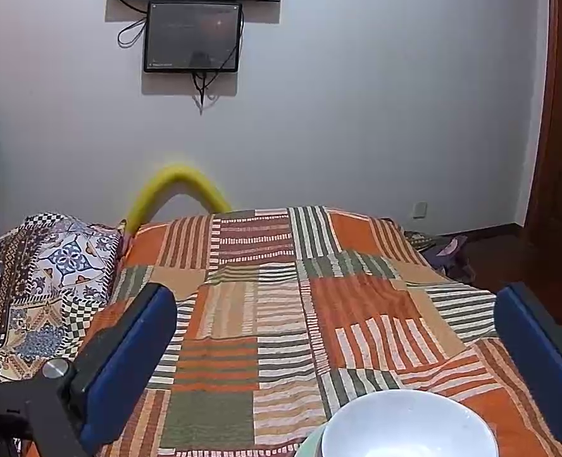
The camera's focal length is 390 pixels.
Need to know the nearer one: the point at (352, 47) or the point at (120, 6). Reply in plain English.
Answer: From the camera's viewpoint, the closer of the point at (352, 47) and the point at (120, 6) is the point at (120, 6).
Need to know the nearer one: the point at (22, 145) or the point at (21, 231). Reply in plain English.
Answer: From the camera's viewpoint, the closer of the point at (22, 145) and the point at (21, 231) is the point at (21, 231).
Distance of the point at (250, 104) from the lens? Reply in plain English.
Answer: From where the picture was taken, the point at (250, 104) is about 1.65 m away.
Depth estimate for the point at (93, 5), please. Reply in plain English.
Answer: The point at (93, 5) is at a depth of 1.31 m.
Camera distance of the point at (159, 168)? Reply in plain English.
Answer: The estimated depth of the point at (159, 168) from the camera is 1.64 m.
